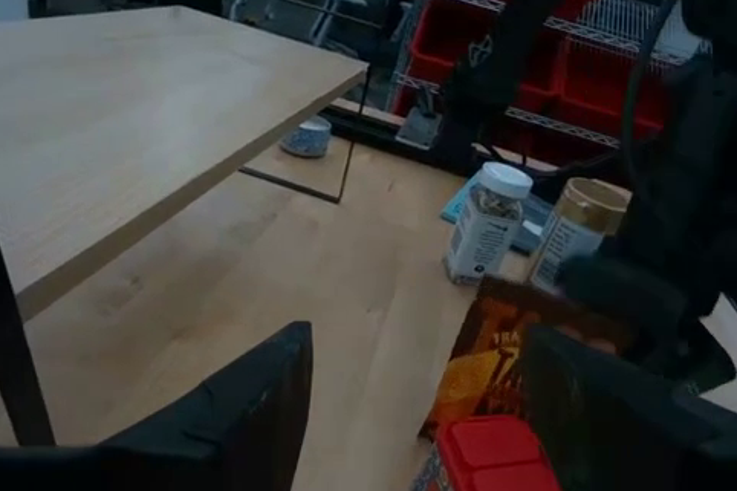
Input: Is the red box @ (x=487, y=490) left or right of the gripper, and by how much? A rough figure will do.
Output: Just about 34 mm right.
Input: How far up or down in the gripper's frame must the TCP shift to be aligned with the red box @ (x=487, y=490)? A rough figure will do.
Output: Shift 95 mm down.
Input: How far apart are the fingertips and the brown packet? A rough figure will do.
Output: About 175 mm from the brown packet.
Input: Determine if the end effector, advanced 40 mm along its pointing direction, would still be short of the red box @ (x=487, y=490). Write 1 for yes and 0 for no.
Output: 1
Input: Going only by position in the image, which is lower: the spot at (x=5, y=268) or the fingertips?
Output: In the image, the fingertips appear lower than the spot at (x=5, y=268).
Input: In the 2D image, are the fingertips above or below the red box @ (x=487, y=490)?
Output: In the 2D image, the fingertips are above the red box @ (x=487, y=490).
